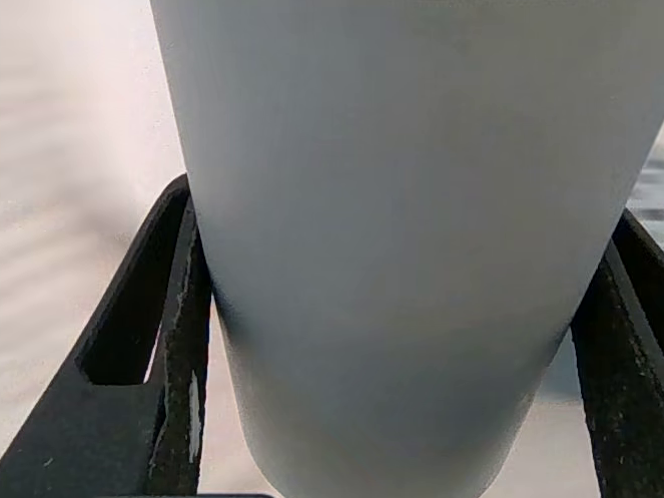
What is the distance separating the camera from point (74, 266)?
0.298m

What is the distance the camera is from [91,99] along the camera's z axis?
0.396m

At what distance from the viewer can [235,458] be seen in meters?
0.235

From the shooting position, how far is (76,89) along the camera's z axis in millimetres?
405

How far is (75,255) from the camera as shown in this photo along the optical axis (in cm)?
30.4

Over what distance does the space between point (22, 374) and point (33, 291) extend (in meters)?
0.045

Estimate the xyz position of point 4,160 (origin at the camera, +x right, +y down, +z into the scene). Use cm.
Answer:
(-17.9, -4.9, 35.2)

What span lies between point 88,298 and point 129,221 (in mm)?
51

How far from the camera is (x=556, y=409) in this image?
0.848ft

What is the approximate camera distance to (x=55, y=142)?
1.199 feet

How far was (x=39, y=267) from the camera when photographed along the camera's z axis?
0.974 feet

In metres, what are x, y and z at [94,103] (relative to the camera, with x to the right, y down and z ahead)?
(-0.145, -0.089, 0.393)

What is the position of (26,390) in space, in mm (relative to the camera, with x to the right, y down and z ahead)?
(-116, 53, 249)

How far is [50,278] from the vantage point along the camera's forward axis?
0.959 feet
